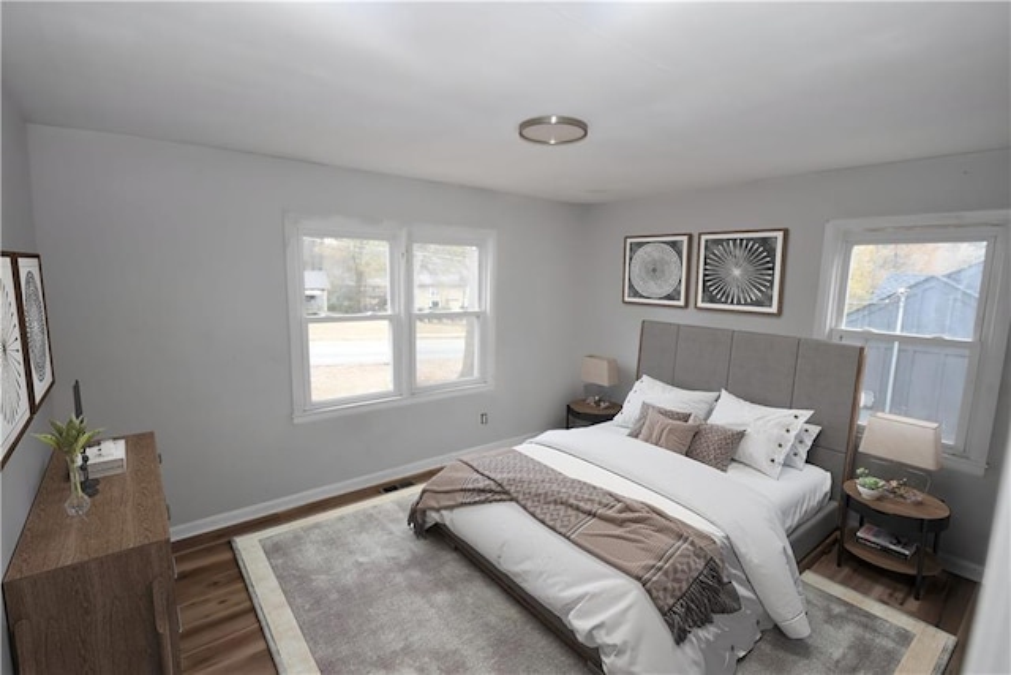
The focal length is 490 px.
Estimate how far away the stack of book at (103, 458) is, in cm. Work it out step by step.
Opposite edges: (85, 454), (126, 454)
Real span ≈ 18.7 cm
Apparent span = 126 - 85 = 41 px
Distance = focal length · real span / apparent span = 490 · 18.7 / 41 = 223.5 cm
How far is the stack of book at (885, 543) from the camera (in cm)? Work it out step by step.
Opposite edges: (857, 530), (914, 552)
Real span ≈ 35.7 cm
Apparent span = √((914 - 857)² + (552 - 530)²) = 61 px
Distance = focal length · real span / apparent span = 490 · 35.7 / 61 = 286.8 cm
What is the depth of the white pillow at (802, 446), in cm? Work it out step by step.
Opposite edges: (813, 424), (792, 468)
Real span ≈ 32.1 cm
Apparent span = √((813 - 792)² + (468 - 424)²) = 49 px
Distance = focal length · real span / apparent span = 490 · 32.1 / 49 = 321.0 cm
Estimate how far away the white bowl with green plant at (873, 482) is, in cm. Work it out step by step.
Opposite edges: (856, 470), (886, 489)
Real span ≈ 20.8 cm
Apparent span = √((886 - 856)² + (489 - 470)²) = 36 px
Distance = focal length · real span / apparent span = 490 · 20.8 / 36 = 283.1 cm
